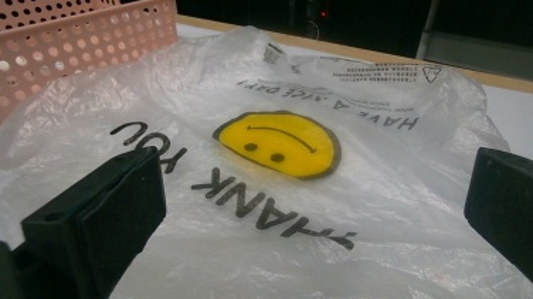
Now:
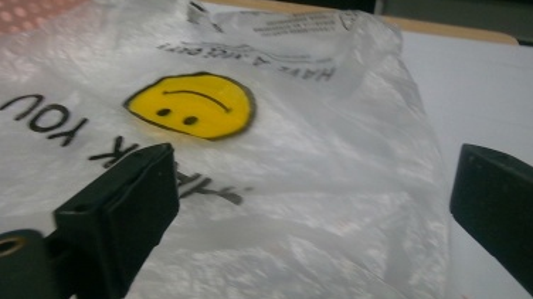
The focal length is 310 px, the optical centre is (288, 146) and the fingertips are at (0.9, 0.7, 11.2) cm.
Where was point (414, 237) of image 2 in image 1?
out of view
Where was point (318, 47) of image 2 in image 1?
[398, 96]
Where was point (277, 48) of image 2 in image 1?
[355, 94]
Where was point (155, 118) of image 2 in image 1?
[244, 152]
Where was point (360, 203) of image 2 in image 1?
[467, 259]
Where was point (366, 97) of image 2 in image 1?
[458, 151]
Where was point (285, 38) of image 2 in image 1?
[364, 85]
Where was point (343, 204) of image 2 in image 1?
[450, 259]
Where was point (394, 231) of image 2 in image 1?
[508, 294]
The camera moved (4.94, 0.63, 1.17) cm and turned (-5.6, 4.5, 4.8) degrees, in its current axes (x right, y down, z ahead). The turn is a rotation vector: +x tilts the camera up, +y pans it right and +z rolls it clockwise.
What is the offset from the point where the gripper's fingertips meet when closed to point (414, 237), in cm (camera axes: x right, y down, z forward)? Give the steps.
In image 1: out of view, so can't triangulate
Depth by eye ≈ 16.6 cm
Right of the camera = (x − centre x) × depth / focal length = (414 − 288) × 16.6 / 310 = 6.7 cm
Down from the camera = (y − centre y) × depth / focal length = (237 − 146) × 16.6 / 310 = 4.9 cm
From the fingertips = (right, down, depth) − fingertips = (6.7, 4.9, 16.6) − (0.9, 0.7, 11.2) = (5.8, 4.2, 5.4) cm
Between the fingers? no
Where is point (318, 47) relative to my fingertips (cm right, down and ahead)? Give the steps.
In image 1: (398, 96)
Lens distortion: small
Corrected for the turn = (398, 96) rotated by (5.6, -4.5, -4.8) degrees = (368, 58)
Shift in x = 368 − 318 = 50 px
Pixels from centre = 368 − 288 = 80 px
Depth = (focal length × move right − pixels from centre × move ahead) / shift = (310 × 4.94 − 80 × 1.17) / 50 = (1531.4 − 93.6) / 50 = 1437.8 / 50 = 28.8 cm
Right of the camera = (x − centre x) × depth / focal length = (318 − 288) × 28.8 / 310 = 2.8 cm
Down from the camera = (y − centre y) × depth / focal length = (47 − 146) × 28.8 / 310 = -9.2 cm
From the fingertips = (right, down, depth) − fingertips = (2.8, -9.2, 28.8) − (0.9, 0.7, 11.2) = (1.9, -9.9, 17.6) cm
Between the fingers? no
